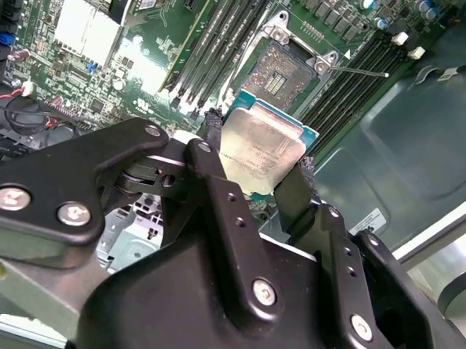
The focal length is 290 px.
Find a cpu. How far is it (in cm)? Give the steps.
Position in the image: (254, 155)
Opposite edges: (222, 127), (290, 168)
Span in the image = √((290 - 222)² + (168 - 127)²) = 79 px
Actual span ≈ 4.1 cm
Depth = focal length × actual span / span in the image = 290 × 4.1 / 79 = 15.1 cm
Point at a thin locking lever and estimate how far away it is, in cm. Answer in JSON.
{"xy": [360, 71], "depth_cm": 25.3}
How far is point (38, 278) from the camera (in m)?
0.056
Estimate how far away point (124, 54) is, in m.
0.255
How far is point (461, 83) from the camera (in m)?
0.203
